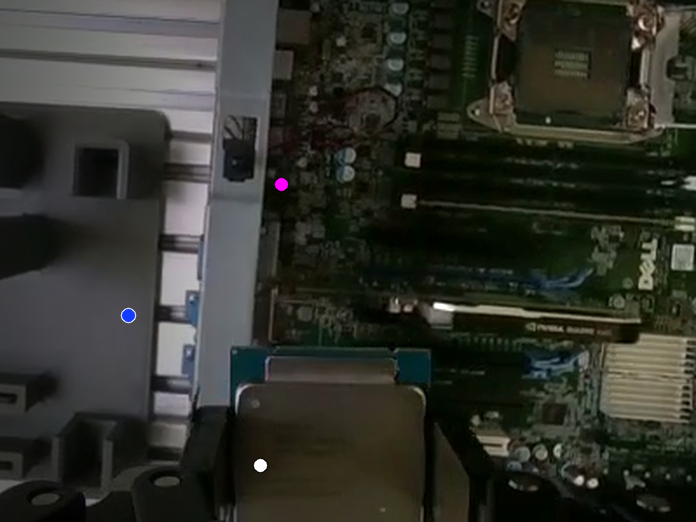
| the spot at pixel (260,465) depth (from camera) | 157 millimetres |
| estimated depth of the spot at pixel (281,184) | 355 millimetres |
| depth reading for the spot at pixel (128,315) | 372 millimetres |
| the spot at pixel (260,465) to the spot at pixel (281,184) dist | 216 millimetres |
